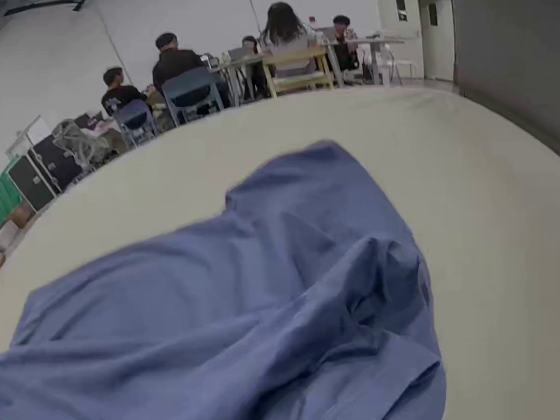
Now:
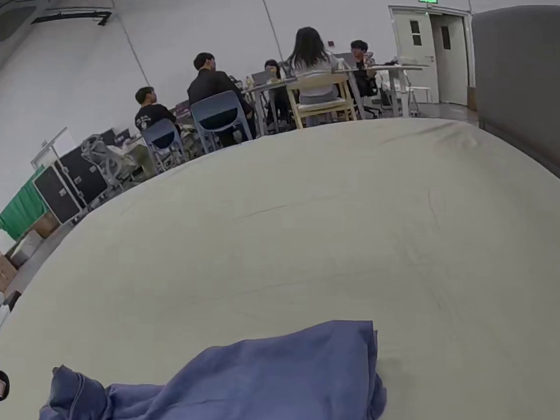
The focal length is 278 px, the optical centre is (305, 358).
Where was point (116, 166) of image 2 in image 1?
[89, 149]
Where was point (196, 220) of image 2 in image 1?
[143, 198]
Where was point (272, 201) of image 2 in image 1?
[219, 171]
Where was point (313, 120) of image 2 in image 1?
[289, 93]
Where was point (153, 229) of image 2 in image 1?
[104, 211]
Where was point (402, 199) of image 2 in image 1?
[360, 159]
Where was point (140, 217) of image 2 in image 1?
[96, 199]
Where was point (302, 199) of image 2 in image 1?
[251, 166]
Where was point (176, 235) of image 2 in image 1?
[122, 215]
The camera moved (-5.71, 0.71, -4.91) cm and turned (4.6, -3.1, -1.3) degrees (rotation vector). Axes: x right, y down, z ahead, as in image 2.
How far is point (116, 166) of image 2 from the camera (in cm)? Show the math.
Match in image 1: (89, 149)
Lens distortion: too large to triangulate
Depth by eye ≈ 250.1 cm
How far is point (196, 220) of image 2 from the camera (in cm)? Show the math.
Match in image 1: (143, 198)
Lens distortion: too large to triangulate
Depth by eye ≈ 52.7 cm
